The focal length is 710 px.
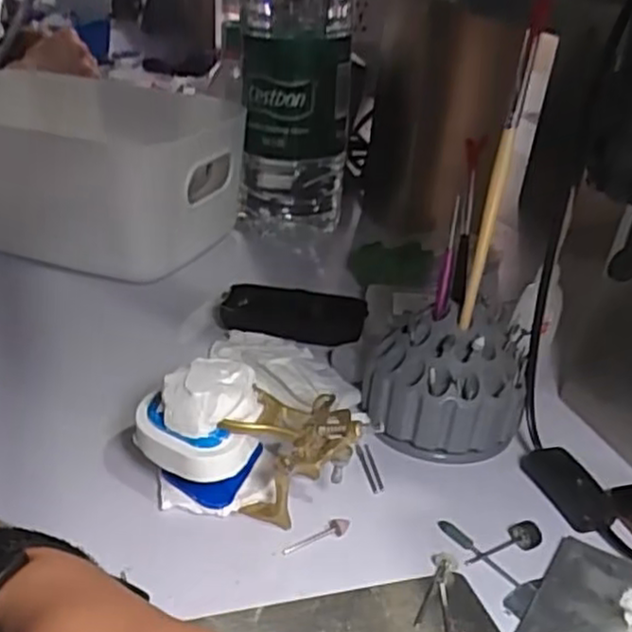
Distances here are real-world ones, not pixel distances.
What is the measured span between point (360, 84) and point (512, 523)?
1.928 feet

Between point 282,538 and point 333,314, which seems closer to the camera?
point 282,538

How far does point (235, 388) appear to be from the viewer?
0.37 m

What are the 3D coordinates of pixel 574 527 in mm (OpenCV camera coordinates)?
(145, 120, 390)

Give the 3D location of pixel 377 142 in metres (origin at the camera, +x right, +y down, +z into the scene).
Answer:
(0.072, -0.195, 0.933)

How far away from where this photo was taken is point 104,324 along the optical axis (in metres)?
0.58

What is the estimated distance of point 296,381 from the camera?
0.48 metres

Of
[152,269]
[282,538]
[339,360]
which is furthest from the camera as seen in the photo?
[152,269]

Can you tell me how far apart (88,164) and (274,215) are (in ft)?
0.71

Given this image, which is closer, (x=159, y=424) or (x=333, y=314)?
(x=159, y=424)

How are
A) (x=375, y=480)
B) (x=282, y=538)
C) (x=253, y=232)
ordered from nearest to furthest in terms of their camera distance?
(x=282, y=538) < (x=375, y=480) < (x=253, y=232)

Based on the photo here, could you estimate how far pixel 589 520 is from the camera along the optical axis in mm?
388

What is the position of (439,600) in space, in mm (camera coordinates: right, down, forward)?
(62, 142, 336)

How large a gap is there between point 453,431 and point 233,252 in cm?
35.9

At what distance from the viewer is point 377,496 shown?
40.9cm

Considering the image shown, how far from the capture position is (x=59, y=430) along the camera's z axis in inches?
17.79

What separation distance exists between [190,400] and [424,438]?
15.4 cm

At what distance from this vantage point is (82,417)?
0.46 meters

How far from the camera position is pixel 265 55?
70.4cm

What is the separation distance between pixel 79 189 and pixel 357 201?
1.225ft

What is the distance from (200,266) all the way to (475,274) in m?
0.33

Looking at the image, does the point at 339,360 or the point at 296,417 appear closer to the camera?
the point at 296,417

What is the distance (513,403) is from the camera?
442 mm
